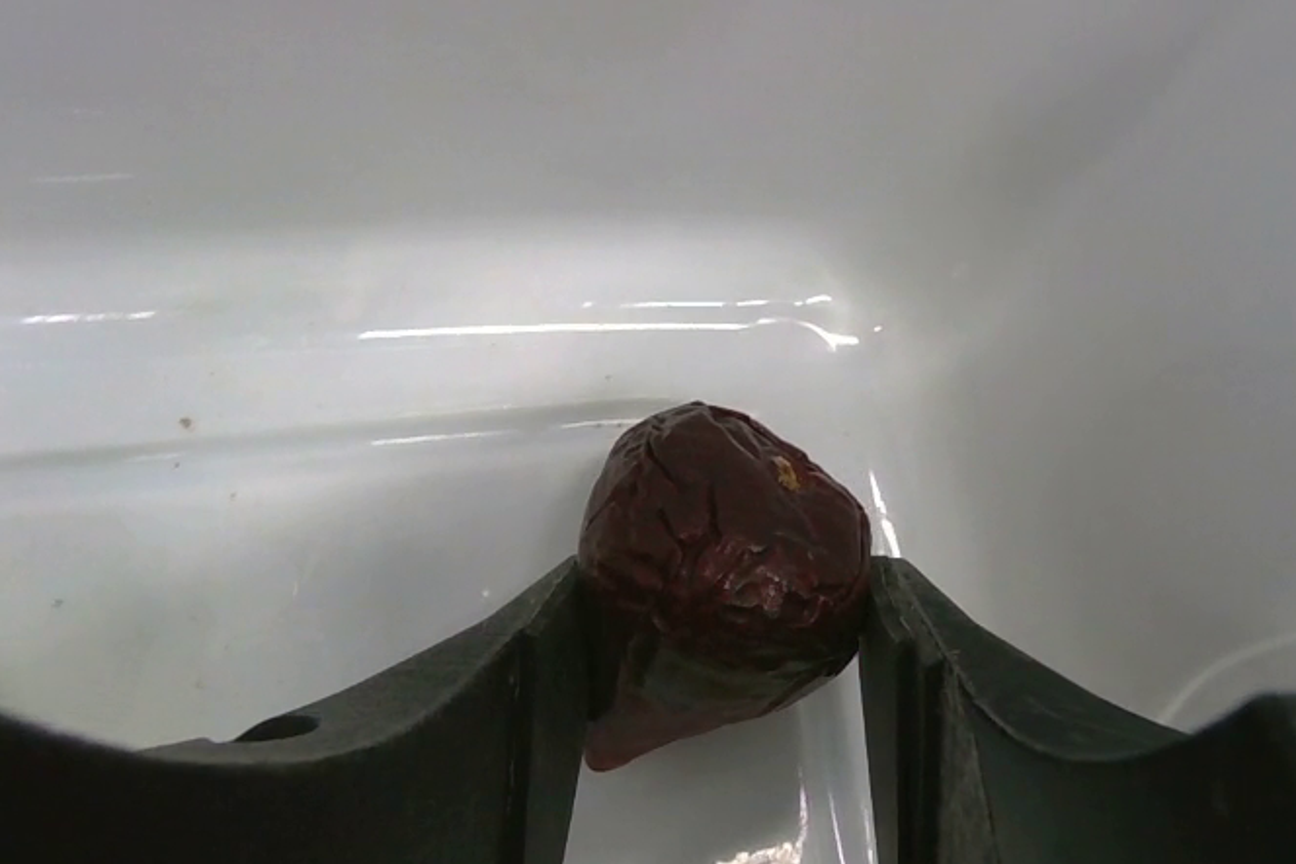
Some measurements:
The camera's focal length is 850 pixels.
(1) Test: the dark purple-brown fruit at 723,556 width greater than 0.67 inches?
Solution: yes
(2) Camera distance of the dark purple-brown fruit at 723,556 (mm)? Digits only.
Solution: 118
